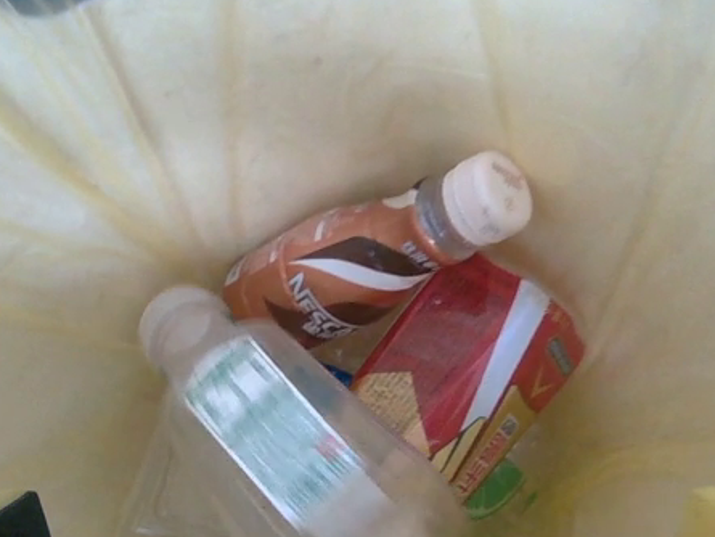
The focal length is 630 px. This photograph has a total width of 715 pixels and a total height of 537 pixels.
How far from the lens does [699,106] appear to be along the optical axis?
0.16m

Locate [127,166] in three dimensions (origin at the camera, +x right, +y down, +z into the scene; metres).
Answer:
(-0.082, -0.036, 0.224)

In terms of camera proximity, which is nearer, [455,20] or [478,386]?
[455,20]

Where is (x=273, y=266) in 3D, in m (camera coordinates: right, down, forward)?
(-0.035, -0.001, 0.264)

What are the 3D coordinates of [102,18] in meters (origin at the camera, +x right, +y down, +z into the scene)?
(-0.073, -0.072, 0.181)

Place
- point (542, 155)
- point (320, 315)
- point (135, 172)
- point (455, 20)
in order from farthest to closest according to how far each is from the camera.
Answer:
point (320, 315) → point (135, 172) → point (542, 155) → point (455, 20)

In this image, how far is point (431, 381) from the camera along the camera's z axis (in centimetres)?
23.8

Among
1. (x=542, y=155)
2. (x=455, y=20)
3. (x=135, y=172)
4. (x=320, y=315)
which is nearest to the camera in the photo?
(x=455, y=20)

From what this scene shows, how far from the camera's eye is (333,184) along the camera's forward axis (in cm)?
25.8

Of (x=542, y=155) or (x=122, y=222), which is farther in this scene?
(x=122, y=222)

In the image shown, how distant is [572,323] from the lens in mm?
258

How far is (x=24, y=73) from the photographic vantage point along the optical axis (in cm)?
17.9

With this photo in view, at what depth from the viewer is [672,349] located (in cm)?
21.0

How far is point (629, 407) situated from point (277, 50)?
0.18 metres

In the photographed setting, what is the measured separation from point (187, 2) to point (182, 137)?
5.3 centimetres

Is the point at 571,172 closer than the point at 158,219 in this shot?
Yes

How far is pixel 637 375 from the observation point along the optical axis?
23.2 centimetres

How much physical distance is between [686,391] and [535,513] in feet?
0.39

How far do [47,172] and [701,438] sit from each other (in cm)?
22.4

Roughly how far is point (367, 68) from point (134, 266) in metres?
0.12

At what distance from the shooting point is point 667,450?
0.21 meters

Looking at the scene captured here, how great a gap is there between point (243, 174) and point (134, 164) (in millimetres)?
43

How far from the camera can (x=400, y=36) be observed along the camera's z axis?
199 mm
